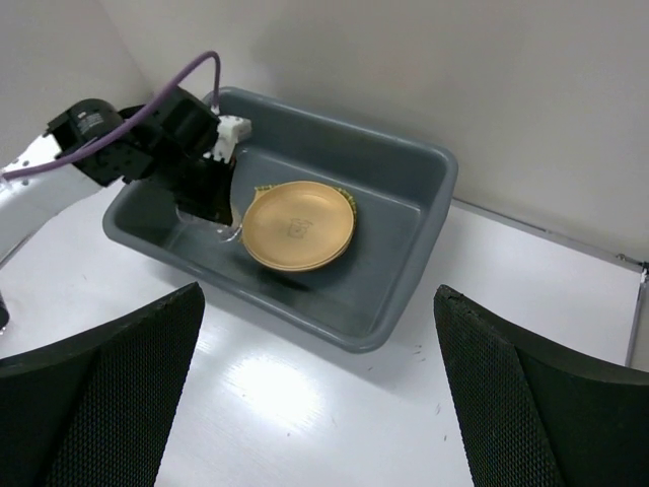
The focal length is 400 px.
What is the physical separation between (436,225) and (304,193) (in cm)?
27.8

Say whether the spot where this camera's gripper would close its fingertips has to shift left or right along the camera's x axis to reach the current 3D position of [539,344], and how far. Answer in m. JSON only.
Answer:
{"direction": "right", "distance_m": 0.053}

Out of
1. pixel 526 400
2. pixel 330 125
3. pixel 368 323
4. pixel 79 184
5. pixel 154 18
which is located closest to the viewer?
pixel 526 400

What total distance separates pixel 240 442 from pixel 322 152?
53.1cm

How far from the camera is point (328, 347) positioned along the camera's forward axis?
2.188ft

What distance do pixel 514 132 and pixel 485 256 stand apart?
0.739ft

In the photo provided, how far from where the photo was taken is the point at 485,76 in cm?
55.9

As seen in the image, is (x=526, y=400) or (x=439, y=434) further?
(x=439, y=434)

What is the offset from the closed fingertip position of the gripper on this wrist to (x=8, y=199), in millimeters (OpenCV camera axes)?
(-317, -60, 242)

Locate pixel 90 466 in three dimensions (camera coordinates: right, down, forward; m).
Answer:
(-0.050, 0.047, 0.081)

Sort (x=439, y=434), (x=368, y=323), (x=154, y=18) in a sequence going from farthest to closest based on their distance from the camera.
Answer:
(x=154, y=18)
(x=368, y=323)
(x=439, y=434)

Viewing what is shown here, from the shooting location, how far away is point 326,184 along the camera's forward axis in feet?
2.685

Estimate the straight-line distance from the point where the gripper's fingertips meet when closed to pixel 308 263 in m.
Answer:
0.528

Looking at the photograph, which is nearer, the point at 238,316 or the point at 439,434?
the point at 439,434

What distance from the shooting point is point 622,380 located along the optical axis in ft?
0.199

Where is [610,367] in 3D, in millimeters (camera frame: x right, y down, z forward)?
(53, 24, 75)

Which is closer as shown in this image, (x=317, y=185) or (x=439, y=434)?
(x=439, y=434)

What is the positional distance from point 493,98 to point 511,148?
0.098 m

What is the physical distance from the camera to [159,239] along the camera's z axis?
75.7cm

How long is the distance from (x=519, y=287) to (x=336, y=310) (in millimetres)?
321

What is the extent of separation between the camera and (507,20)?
1.591 ft

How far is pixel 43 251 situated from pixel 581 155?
3.301ft

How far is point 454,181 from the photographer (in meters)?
0.631

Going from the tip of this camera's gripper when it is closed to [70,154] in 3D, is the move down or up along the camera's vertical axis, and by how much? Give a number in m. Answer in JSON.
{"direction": "up", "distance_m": 0.105}

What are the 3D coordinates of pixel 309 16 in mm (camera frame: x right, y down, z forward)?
(-37, -349, 616)

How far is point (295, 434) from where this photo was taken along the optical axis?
60.6cm

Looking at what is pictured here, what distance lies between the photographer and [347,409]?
0.618 meters
